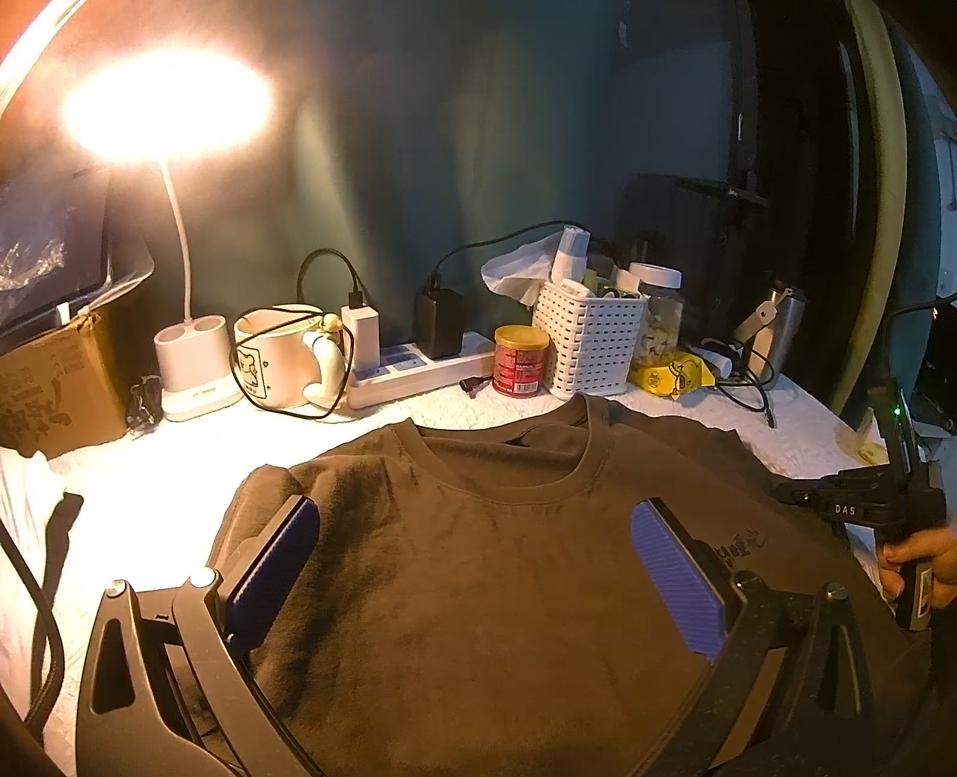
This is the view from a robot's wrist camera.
Query: What sign is the cream mug's horizontal offset from centre if leftward counts as positive, positive or negative?
Result: Positive.
Query: With the camera held level facing north, which way from centre lies the cream mug, east or west?
Result: West.
